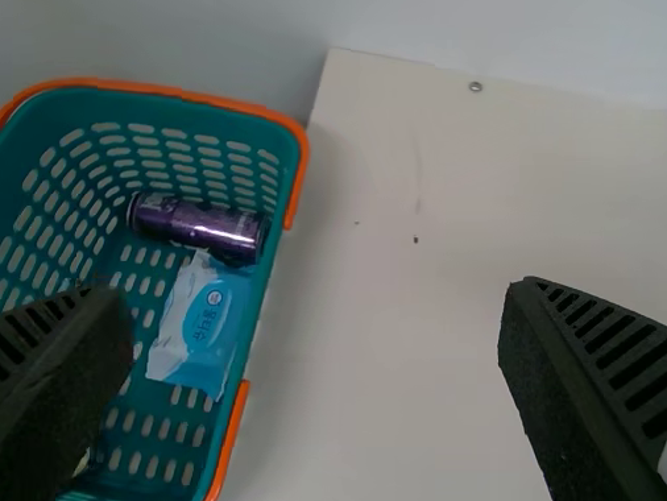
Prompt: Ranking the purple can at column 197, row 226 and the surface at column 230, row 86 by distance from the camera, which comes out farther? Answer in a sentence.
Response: Looking at the purple can at column 197, row 226 and the surface at column 230, row 86, the one further back is the surface at column 230, row 86.

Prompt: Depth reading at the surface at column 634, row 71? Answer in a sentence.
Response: By my estimate, the surface at column 634, row 71 is 533 mm from the camera.

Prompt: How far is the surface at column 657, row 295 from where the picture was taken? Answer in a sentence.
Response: From the lens, the surface at column 657, row 295 is about 469 mm away.

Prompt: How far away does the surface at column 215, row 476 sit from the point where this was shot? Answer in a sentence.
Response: From the lens, the surface at column 215, row 476 is about 332 mm away.

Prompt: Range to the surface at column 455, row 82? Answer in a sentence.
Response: The surface at column 455, row 82 is at a depth of 571 mm.

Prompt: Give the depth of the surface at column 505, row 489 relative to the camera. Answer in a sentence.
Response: The camera sees the surface at column 505, row 489 at a depth of 395 mm.

